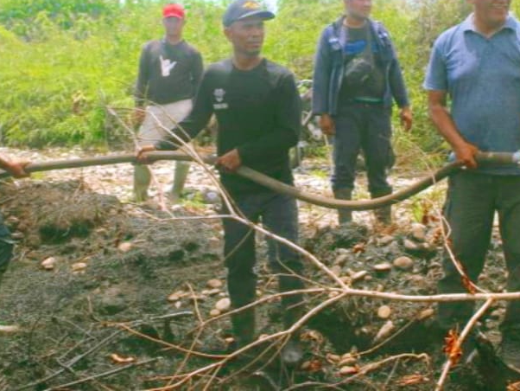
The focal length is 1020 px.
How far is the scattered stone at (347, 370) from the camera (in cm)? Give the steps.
Edges: (339, 370), (359, 370)
True span ≈ 10.0 cm
Apparent span = 359 - 339 = 20 px
Depth = focal length × true span / apparent span = 1020 × 10.0 / 20 = 510.0 cm
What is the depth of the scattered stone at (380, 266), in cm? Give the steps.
Edges: (372, 269), (391, 266)
True span ≈ 11.1 cm
Apparent span = √((391 - 372)² + (269 - 266)²) = 19 px
Depth = focal length × true span / apparent span = 1020 × 11.1 / 19 = 595.9 cm
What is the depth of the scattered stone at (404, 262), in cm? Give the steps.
Edges: (392, 263), (413, 263)
True span ≈ 11.8 cm
Apparent span = 413 - 392 = 21 px
Depth = focal length × true span / apparent span = 1020 × 11.8 / 21 = 573.1 cm
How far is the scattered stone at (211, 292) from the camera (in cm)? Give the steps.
Edges: (201, 292), (220, 292)
True span ≈ 11.3 cm
Apparent span = 220 - 201 = 19 px
Depth = focal length × true span / apparent span = 1020 × 11.3 / 19 = 606.6 cm
